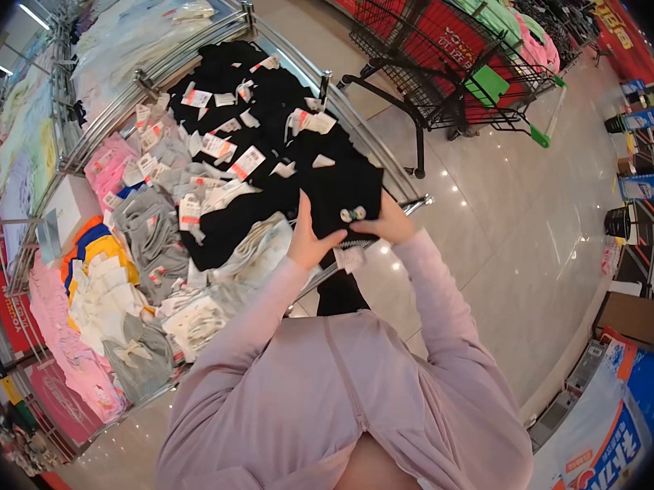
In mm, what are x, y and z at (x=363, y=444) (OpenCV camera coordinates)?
(36, 191, 184)

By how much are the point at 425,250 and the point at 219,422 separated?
1.174 feet

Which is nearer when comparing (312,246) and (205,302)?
(312,246)

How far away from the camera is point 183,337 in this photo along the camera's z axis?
20.01 inches

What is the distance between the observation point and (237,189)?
0.532 metres

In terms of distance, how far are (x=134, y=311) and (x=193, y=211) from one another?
0.324 m

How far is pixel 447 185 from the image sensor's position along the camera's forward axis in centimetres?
145.8

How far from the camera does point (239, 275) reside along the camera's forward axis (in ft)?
1.776

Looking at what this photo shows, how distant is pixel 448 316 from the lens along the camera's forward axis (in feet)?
1.105

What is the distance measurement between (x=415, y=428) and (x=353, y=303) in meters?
0.637

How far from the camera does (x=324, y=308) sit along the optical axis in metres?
0.791

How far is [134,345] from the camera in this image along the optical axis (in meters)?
0.517

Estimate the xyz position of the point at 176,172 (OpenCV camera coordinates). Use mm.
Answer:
(-377, -183, 529)

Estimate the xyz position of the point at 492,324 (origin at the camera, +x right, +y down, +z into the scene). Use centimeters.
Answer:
(126.9, 60.6, 155.7)

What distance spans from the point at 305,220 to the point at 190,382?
305 millimetres

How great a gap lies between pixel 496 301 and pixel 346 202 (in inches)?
64.12

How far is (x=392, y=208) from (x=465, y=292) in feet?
4.745

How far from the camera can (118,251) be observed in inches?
20.40

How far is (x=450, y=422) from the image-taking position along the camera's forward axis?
0.629 feet
